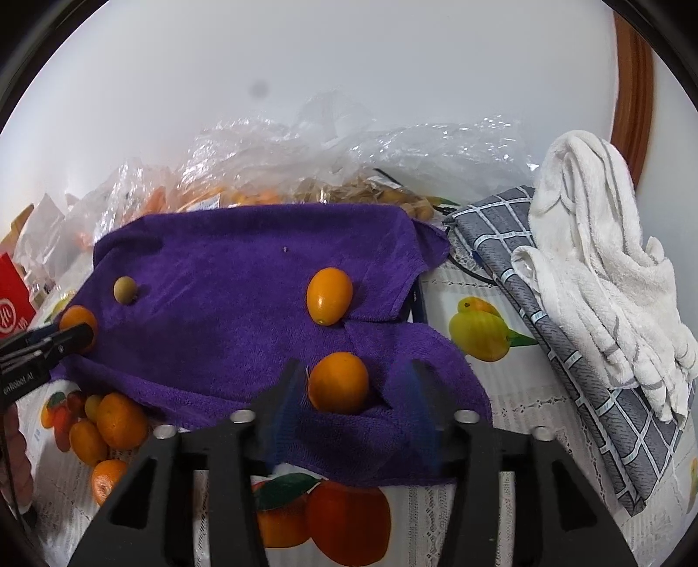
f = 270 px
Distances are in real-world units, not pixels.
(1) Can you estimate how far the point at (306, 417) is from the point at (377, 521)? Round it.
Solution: 3 in
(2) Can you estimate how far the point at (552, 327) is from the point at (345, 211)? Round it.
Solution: 8 in
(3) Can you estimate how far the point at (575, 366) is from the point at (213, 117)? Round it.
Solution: 19 in
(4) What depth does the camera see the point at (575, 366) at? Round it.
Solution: 5 in
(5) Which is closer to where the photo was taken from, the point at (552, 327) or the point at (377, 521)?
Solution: The point at (377, 521)
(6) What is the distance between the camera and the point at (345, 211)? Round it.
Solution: 10 in
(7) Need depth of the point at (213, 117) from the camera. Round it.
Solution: 11 in
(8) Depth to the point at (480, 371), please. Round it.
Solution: 6 in
